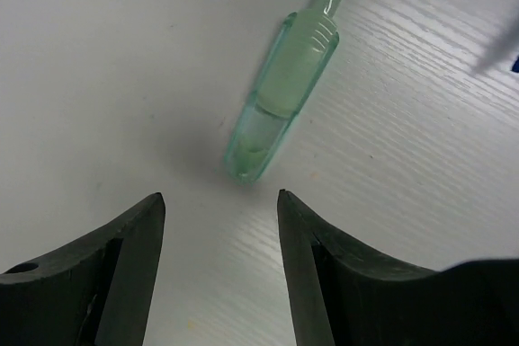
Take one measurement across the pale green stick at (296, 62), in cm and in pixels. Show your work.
True span ≈ 2.6 cm
Edges: (270, 48), (320, 76)
Span in pixels = √((320 - 270)² + (76 - 48)²) = 57 px
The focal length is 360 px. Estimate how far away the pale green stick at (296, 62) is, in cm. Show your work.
Depth = focal length · true span / span in pixels = 360 · 2.6 / 57 = 16.4 cm
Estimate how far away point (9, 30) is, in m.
0.191
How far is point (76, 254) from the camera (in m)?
0.085
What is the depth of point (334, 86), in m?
0.166
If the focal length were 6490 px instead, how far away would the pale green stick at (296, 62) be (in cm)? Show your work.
Depth = focal length · true span / span in pixels = 6490 · 2.6 / 57 = 296.0 cm
